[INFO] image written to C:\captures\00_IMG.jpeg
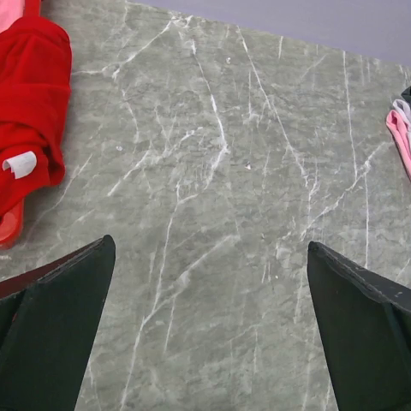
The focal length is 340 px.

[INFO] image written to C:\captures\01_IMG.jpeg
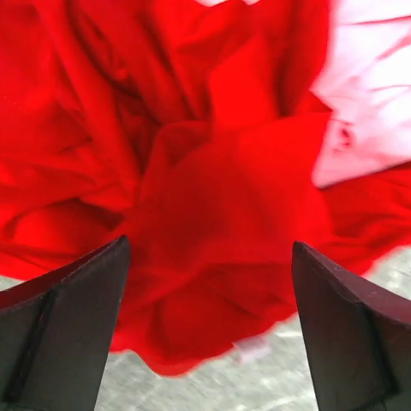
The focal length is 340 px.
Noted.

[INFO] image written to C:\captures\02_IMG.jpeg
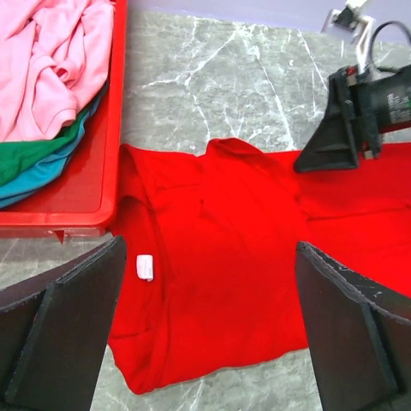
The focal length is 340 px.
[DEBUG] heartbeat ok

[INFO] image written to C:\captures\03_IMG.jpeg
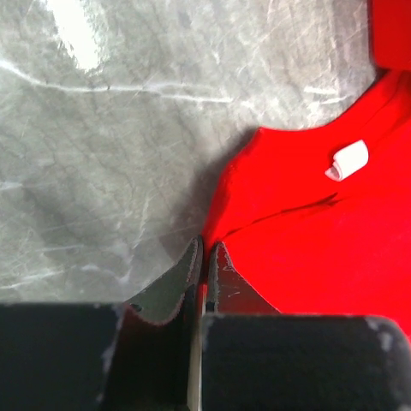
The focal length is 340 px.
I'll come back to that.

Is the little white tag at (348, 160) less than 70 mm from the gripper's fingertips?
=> No
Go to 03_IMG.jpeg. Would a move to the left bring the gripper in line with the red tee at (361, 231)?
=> No
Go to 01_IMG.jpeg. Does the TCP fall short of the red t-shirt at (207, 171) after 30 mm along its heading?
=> Yes
